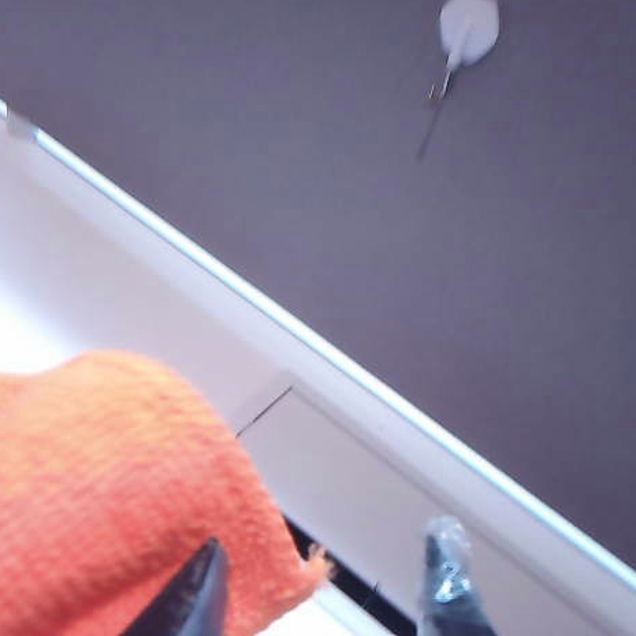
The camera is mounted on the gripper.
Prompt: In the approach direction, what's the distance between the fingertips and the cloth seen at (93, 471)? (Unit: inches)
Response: 0.9 inches

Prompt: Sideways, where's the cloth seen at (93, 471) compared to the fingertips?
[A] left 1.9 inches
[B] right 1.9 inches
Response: A

